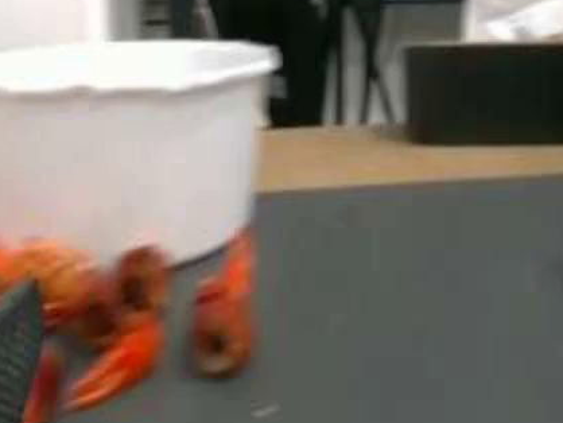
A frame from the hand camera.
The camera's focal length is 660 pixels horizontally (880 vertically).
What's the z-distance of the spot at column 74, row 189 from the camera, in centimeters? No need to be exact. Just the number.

36

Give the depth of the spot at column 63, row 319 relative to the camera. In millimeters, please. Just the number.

316

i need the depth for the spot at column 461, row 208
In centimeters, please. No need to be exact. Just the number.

50

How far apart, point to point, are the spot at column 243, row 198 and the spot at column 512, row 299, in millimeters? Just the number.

174

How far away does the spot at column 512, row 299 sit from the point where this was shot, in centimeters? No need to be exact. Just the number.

36

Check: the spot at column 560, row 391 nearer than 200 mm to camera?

no

